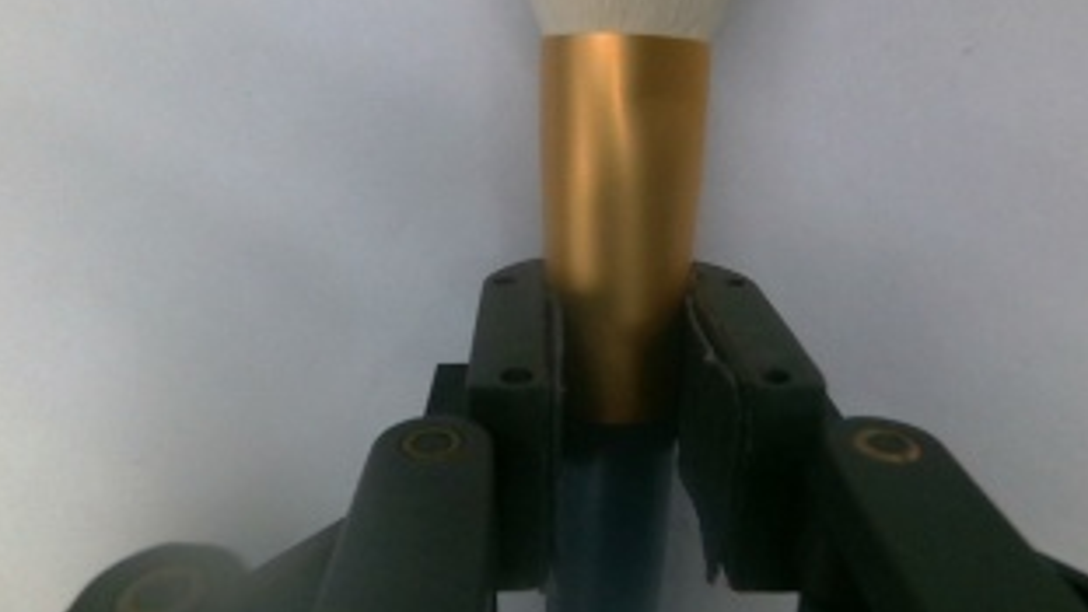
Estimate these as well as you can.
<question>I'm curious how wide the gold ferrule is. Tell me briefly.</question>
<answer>1.6 cm or so.</answer>
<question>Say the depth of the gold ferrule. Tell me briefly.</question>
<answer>It's 7.7 cm away.</answer>
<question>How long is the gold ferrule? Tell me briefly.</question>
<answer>I'd say 4.1 cm.</answer>
